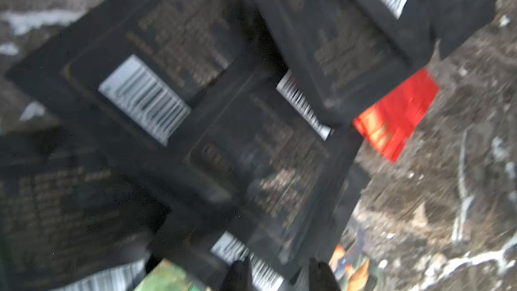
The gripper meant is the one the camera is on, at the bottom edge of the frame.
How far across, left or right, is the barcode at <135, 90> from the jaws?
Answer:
5.6 centimeters to the left
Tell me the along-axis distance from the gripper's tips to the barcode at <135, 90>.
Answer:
3.5 centimeters
